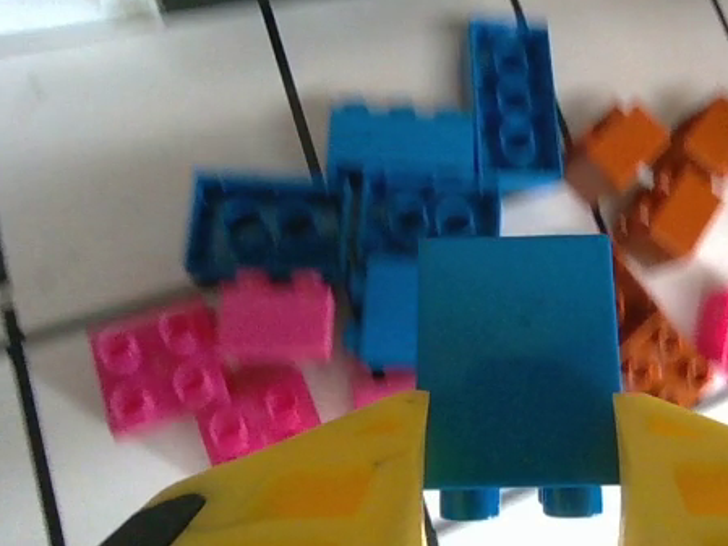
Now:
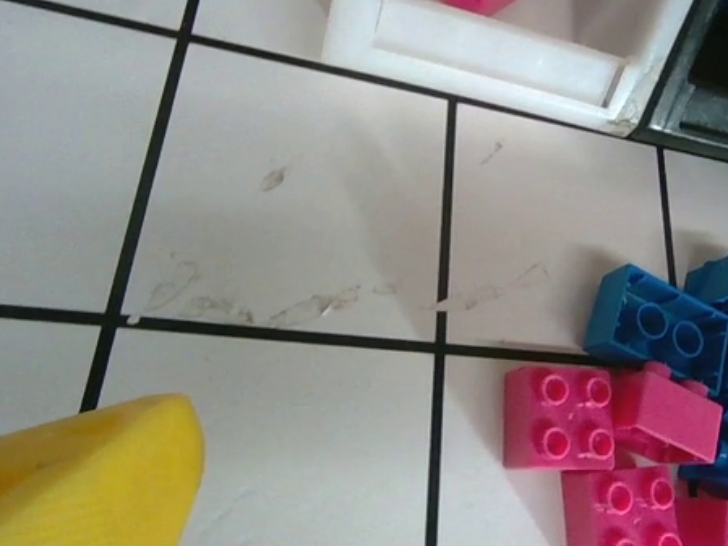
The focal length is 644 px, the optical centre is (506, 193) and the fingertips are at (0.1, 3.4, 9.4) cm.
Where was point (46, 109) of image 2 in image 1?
out of view
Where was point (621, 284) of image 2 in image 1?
[194, 202]
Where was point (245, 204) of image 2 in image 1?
out of view
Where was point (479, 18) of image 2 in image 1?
out of view
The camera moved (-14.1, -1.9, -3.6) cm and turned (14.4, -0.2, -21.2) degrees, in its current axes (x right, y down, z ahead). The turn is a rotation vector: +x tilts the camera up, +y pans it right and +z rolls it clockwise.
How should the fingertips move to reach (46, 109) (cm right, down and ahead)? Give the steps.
Match in image 1: out of view, so can't triangulate
Depth by eye ~ 19.7 cm
Right of the camera ~ -14.3 cm
Down from the camera ~ -2.6 cm
From the fingertips = (right, down, depth) - fingertips = (-14.3, -2.6, 19.7) - (0.1, 3.4, 9.4) = (-14.4, -6.0, 10.3) cm
If I closed now, would that point be between the fingertips? no
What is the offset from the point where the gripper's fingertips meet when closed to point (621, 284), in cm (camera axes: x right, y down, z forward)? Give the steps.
Match in image 1: (194, 202)
Lens distortion: small
Corrected for the turn = (194, 202) rotated by (-14.4, 0.2, 21.2) degrees = (181, 247)
Parallax in x = 181 - 621 = -440 px
Pixels from centre = 181 - 506 = -325 px
Depth = (focal length * move right - pixels from centre * move ahead) / parallax = (644 * (-14.1) - (-325) * (-3.6)) / (-440) = (-9080.4 - 1170) / (-440) = -10250.4 / (-440) = 23.3 cm
Right of the camera = (x - centre x) * depth / focal length = (621 - 506) * 23.3 / 644 = 4.2 cm
Down from the camera = (y - centre y) * depth / focal length = (284 - 193) * 23.3 / 644 = 3.3 cm
From the fingertips = (right, down, depth) - fingertips = (4.2, 3.3, 23.3) - (0.1, 3.4, 9.4) = (4.1, -0.1, 13.9) cm
If I closed now, would that point be between the fingertips? no
